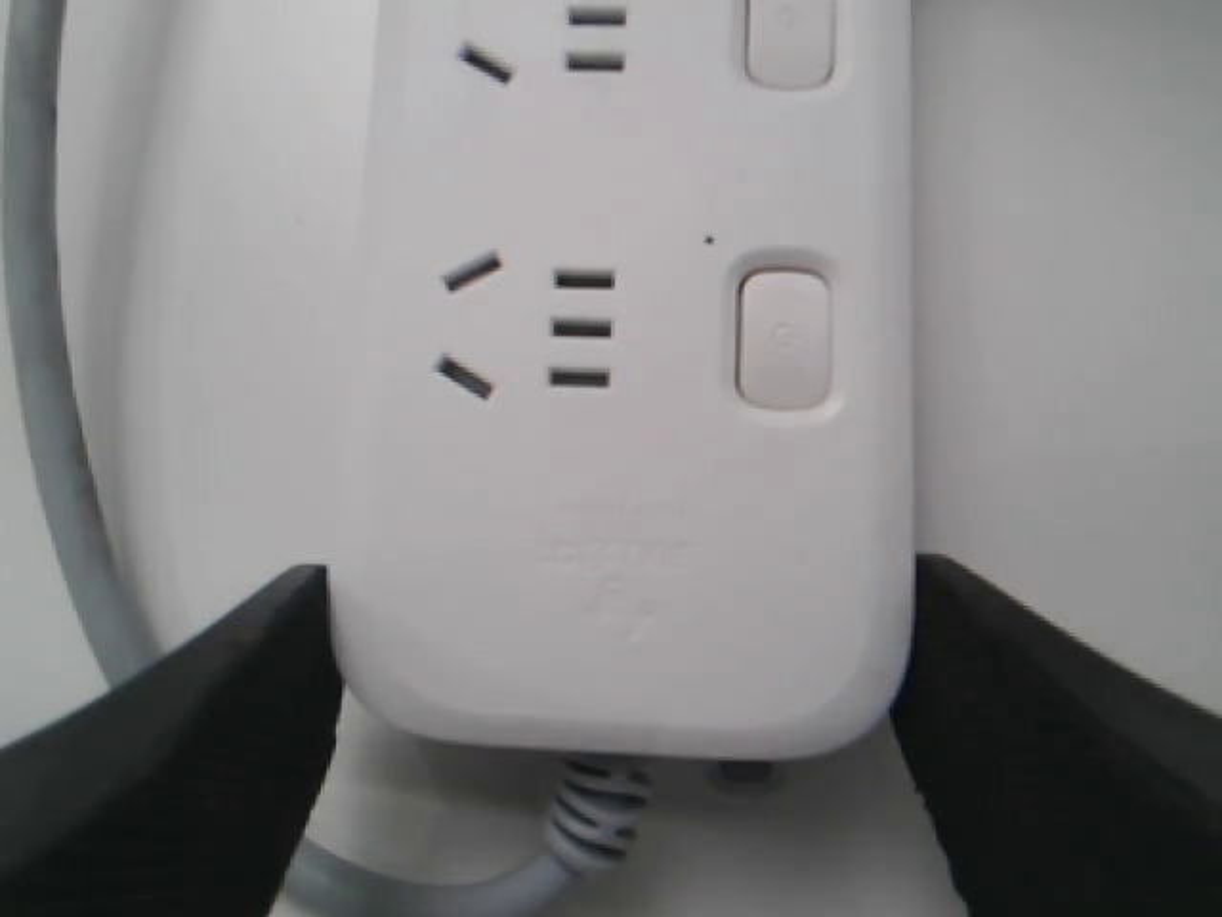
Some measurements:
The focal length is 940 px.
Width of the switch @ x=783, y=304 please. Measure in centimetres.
Probably around 1.1 centimetres.
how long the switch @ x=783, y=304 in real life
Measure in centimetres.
Roughly 1.7 centimetres at its longest.
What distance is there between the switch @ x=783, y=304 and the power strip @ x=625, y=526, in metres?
0.033 metres
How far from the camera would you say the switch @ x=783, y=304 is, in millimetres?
It's roughly 114 millimetres from the lens.
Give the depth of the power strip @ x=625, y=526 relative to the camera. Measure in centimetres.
That's 10.9 centimetres.
